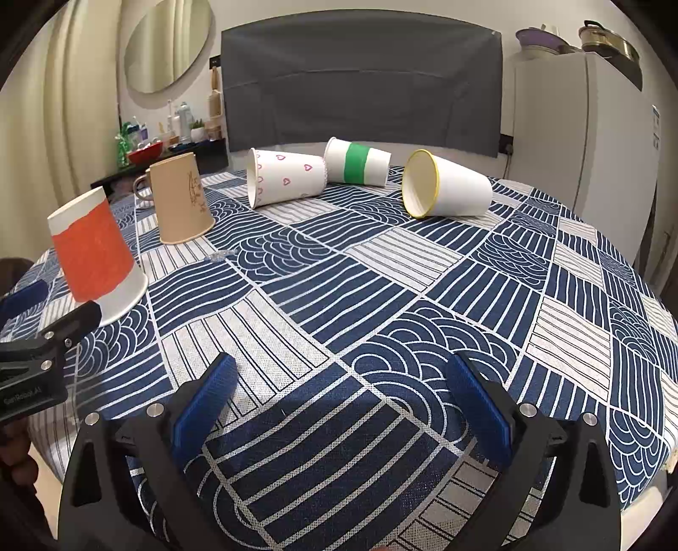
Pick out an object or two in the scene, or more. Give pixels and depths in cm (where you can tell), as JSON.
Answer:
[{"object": "tan cup", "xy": [180, 199], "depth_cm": 21.9}, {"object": "fridge", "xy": [581, 122]}, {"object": "green-banded cup", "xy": [359, 162], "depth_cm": 33.8}, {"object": "heart-print cup", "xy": [288, 176], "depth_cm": 28.0}, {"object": "yellow-rimmed cup", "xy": [444, 188], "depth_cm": 22.6}]

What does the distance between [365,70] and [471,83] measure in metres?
0.428

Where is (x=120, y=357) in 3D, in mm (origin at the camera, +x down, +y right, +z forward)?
(47, -135, 114)

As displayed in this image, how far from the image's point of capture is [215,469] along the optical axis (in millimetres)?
75

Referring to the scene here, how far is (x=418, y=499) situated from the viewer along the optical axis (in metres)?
0.066

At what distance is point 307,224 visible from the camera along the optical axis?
0.257 metres

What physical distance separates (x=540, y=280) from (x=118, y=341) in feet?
1.066

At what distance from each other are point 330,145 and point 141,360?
1.131ft

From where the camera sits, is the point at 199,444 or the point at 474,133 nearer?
the point at 199,444

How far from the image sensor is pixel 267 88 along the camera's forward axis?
812 millimetres

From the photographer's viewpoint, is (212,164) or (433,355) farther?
(212,164)

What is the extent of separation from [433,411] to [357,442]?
35mm

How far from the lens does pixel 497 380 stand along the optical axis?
0.348 ft

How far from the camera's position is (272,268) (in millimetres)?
189

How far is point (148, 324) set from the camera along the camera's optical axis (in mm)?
140

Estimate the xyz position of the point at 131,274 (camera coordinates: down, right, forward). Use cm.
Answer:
(-0.6, -16.0, 15.5)

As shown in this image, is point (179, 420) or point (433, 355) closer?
point (179, 420)

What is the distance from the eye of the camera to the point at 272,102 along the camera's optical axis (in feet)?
2.783
